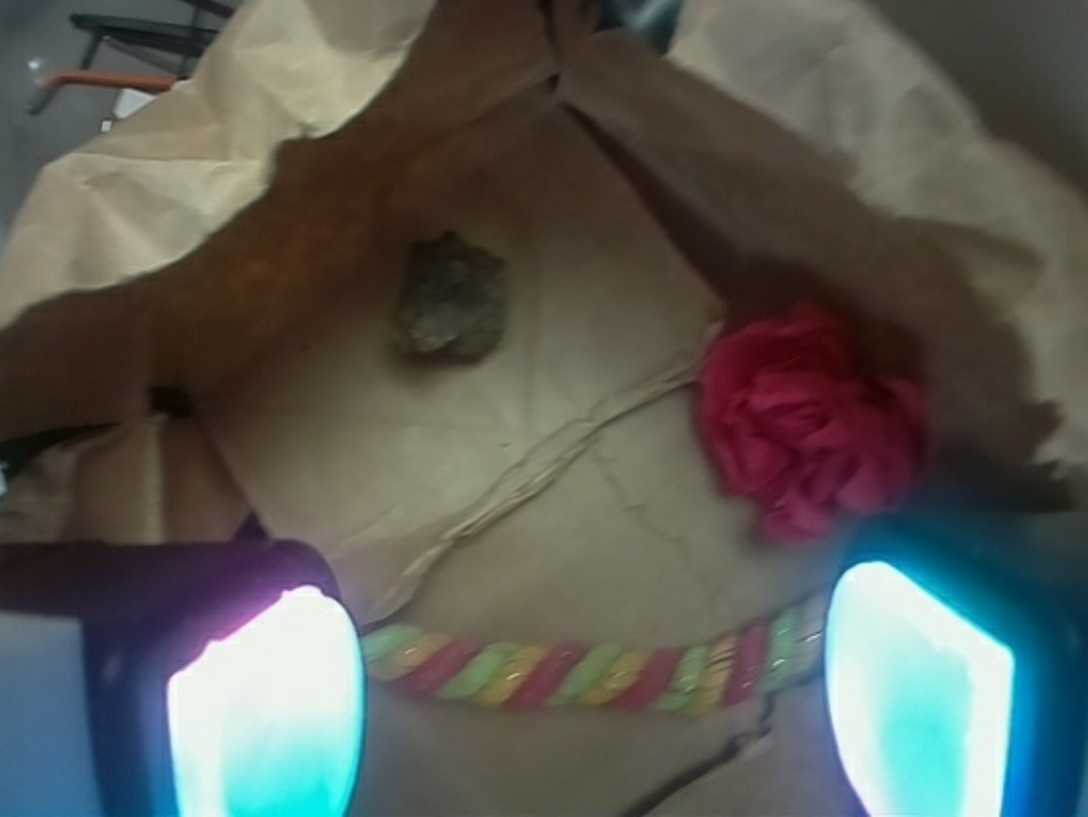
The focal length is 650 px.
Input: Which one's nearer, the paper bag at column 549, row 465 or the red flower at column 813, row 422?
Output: the red flower
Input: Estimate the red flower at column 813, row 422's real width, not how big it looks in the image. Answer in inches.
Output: 2.3 in
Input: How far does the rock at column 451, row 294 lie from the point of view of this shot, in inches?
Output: 7.4 in
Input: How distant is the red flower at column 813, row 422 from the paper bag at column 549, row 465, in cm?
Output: 8.2 cm
